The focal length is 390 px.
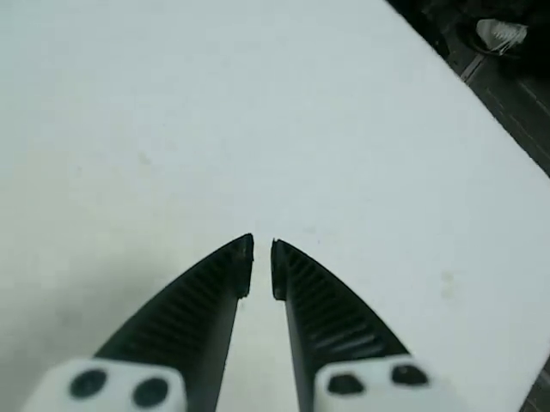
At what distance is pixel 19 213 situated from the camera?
170mm

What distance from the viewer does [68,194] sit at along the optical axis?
0.583ft

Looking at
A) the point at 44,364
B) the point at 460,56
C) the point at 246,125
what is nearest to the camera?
the point at 44,364

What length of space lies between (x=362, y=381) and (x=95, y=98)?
0.183 metres

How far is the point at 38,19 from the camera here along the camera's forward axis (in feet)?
0.639

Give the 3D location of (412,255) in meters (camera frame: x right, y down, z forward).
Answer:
(0.076, 0.029, 0.228)

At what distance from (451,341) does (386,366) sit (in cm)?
16.4

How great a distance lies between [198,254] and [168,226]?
0.020 m

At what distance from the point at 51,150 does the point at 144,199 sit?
4.7 centimetres

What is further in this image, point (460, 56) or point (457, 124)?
point (460, 56)

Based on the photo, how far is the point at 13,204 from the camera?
0.170 m

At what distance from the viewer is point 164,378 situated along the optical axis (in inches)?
2.95

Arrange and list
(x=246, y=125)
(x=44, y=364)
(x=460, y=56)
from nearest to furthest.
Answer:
(x=44, y=364)
(x=246, y=125)
(x=460, y=56)

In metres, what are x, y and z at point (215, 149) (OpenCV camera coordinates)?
(-0.037, -0.030, 0.207)

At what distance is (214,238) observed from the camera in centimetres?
19.4

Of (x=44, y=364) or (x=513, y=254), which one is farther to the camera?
(x=513, y=254)

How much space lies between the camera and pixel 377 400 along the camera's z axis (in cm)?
7.3

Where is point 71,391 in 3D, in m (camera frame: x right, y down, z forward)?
(-0.039, 0.034, 0.071)

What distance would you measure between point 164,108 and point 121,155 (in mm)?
34

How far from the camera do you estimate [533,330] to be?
0.236 m

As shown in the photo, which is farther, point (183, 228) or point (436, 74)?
point (436, 74)

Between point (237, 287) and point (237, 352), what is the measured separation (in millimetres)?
77

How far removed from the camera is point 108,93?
19.6 centimetres
